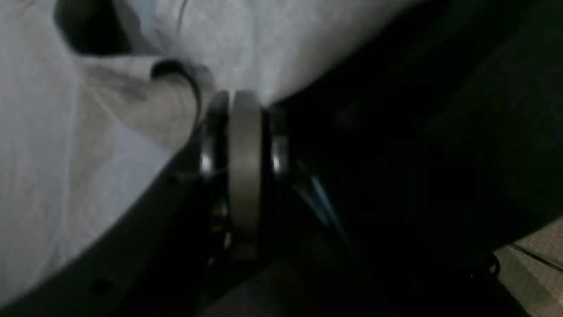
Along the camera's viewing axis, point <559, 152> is 4.6 in out.
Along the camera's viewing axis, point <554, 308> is 29.0 in out.
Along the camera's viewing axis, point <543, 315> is 29.5 in out.
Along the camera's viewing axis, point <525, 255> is 29.7 in out.
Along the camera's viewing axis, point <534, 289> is 29.6 in out.
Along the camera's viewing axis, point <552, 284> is 28.9 in out.
